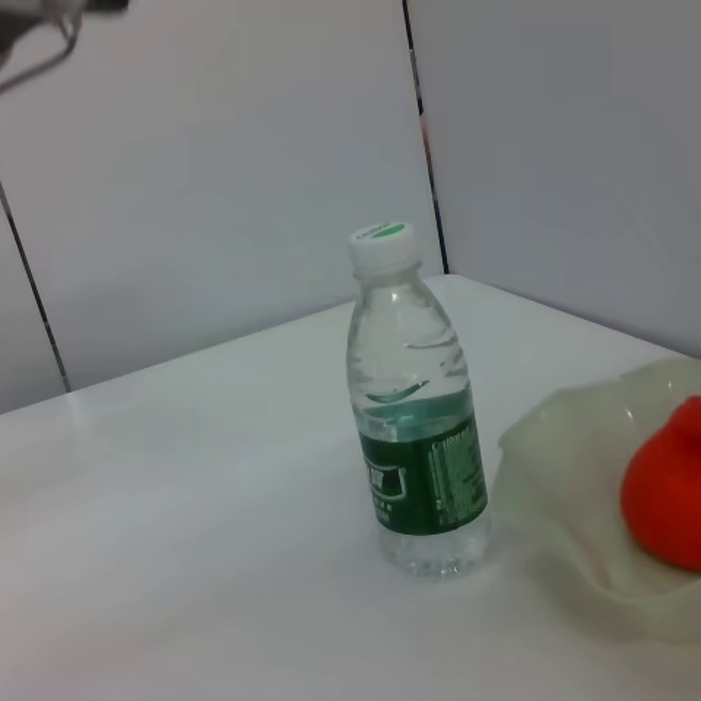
Prompt: Horizontal direction for moving the bottle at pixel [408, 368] to the fruit plate at pixel [570, 451]? (left/right)
Response: right

Prompt: From this view, does the bottle appear narrower than 0.042 meters? Yes or no?
Response: no

